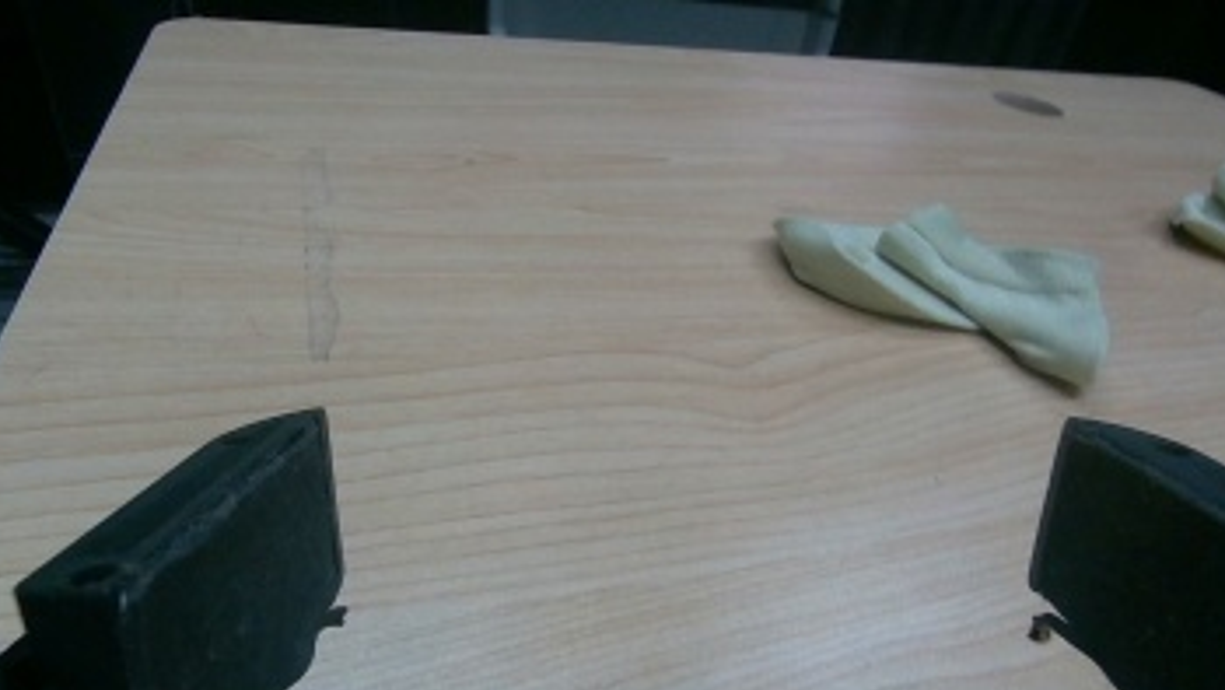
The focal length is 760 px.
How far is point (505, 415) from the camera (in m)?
0.20
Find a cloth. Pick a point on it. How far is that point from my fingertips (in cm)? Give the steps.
Where the fingertips would meet: pixel (681, 471), depth ≈ 11.4 cm
Cloth: pixel (918, 271), depth ≈ 28.5 cm
Forward = object depth − fingertip depth = 28.5 − 11.4 = 17.1 cm
Right of the fingertips ≈ 10.4 cm
Down from the fingertips ≈ -6.4 cm
Straight-line distance = √(forward² + right² + down²) = √(17.1² + 10.4² + (-6.4)²) = 21.0 cm
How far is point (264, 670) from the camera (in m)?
0.07
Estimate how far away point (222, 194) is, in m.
0.28
